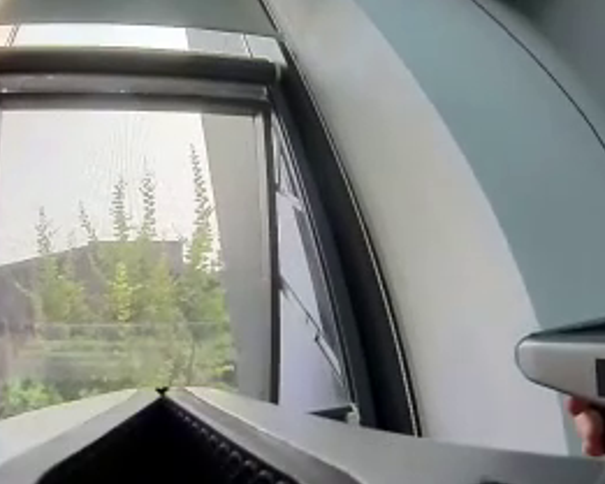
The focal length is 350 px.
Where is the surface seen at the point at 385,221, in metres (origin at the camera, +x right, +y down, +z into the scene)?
(0.140, -0.034, 0.616)

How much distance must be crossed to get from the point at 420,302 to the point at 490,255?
5.41 inches

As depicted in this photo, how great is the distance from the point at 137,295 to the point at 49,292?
0.203m

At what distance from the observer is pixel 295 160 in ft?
2.376

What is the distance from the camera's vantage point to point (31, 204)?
0.609m

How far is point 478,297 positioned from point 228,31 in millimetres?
759

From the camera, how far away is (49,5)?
0.588 metres

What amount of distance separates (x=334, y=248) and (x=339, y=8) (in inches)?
19.03

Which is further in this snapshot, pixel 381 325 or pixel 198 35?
pixel 198 35

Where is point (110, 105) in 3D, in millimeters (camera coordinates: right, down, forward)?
(-433, -327, 694)

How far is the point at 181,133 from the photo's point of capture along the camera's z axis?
0.794m

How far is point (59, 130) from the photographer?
0.645m

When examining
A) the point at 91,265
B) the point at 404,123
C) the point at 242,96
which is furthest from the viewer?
the point at 242,96

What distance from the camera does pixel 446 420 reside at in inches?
19.33

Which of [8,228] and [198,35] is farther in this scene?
[198,35]

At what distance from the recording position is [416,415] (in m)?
0.521

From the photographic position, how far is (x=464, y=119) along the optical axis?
53.1 cm

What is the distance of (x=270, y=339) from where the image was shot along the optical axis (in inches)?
33.08

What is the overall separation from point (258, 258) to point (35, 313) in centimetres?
54.7

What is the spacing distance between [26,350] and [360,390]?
681mm

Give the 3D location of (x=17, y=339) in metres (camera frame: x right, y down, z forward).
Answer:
(-0.600, 0.235, 0.585)

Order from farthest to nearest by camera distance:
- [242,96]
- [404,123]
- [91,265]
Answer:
1. [242,96]
2. [91,265]
3. [404,123]
